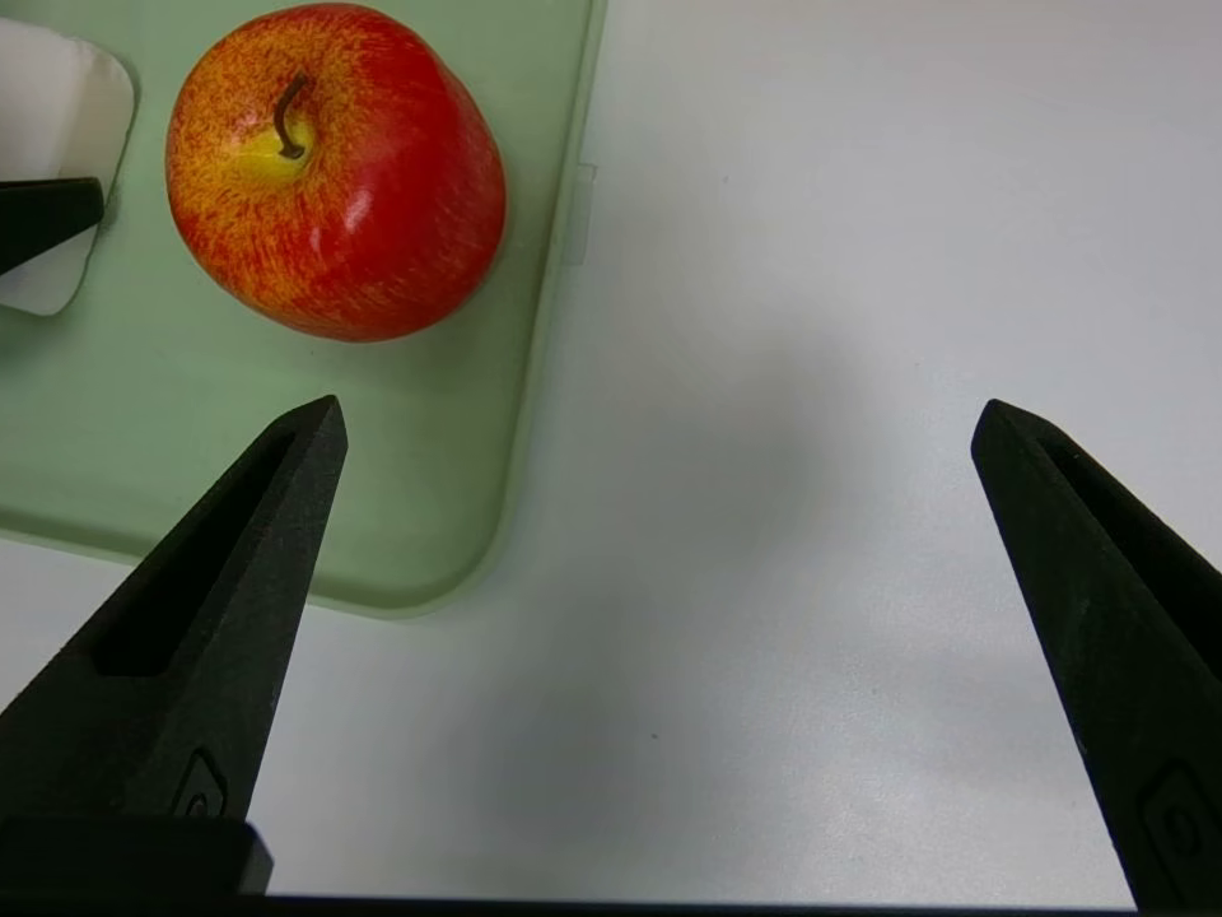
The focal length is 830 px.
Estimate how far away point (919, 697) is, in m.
0.215
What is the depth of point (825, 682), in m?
0.220
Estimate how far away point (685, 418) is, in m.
0.233
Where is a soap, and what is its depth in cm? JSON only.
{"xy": [10, 94], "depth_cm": 25.1}
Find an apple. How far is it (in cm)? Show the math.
Position in the image: (337, 172)
Edges: (199, 263), (467, 92)
Size in pixels = sqrt((467 - 199)^2 + (263 - 92)^2) = 318 px
Actual size ≈ 7.5 cm
Distance = focal length * actual size / size in pixels = 830 * 7.5 / 318 = 19.6 cm
